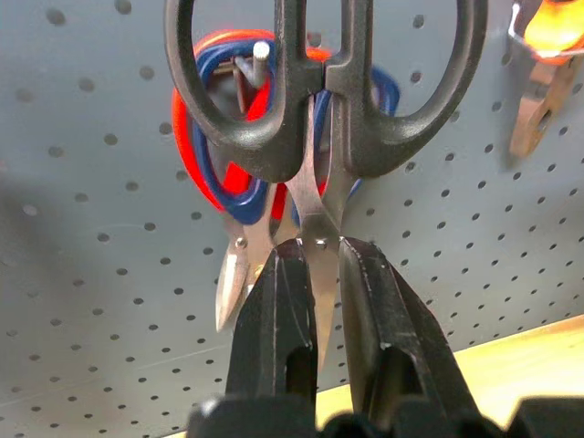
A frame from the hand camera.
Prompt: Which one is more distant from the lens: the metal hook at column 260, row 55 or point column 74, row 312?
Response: point column 74, row 312

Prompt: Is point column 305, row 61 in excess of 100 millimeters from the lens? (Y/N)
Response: N

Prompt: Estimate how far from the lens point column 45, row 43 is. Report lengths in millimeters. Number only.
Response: 135

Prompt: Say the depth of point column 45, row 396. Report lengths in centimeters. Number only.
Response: 24.6

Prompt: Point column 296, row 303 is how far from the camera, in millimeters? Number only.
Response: 70

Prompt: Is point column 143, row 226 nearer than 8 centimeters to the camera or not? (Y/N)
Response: N

